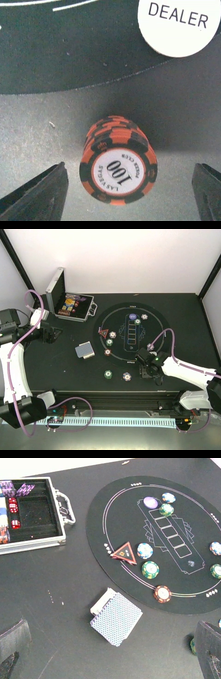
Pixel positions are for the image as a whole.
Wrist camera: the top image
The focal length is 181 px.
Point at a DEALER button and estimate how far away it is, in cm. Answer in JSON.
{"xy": [178, 23], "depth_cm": 10.2}
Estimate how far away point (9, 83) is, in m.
0.110
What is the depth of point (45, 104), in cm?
11.6
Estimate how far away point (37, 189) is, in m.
0.066
